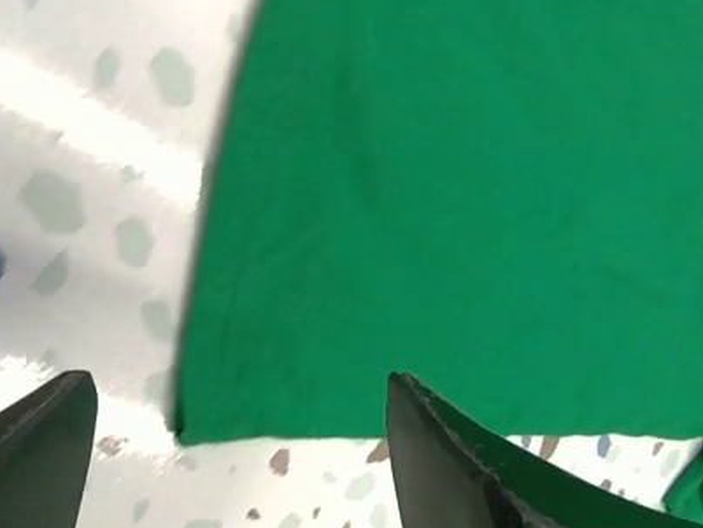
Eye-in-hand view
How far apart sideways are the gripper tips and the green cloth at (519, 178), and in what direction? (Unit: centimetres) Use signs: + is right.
11.1
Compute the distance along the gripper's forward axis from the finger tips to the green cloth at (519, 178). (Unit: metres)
0.138
